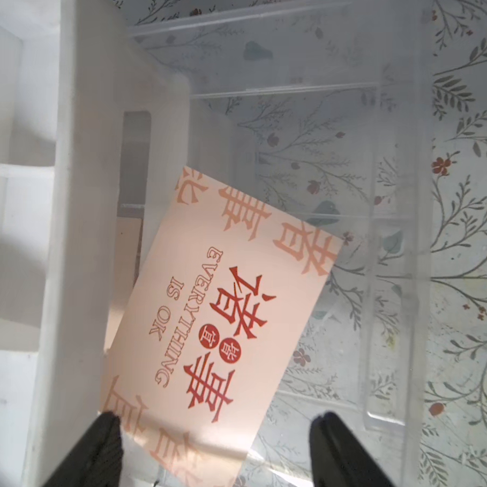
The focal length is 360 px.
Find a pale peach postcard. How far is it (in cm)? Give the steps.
Location: (235, 270)
Edges: (151, 454), (264, 203)
Apparent span = sqrt((264 - 151)^2 + (454 - 203)^2) = 275 px
Real span: about 13.8 cm
Distance from the camera = focal length * real span / apparent span = 360 * 13.8 / 275 = 18.1 cm
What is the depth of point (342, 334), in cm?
29.8
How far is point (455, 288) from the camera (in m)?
0.27
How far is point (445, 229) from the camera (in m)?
0.28
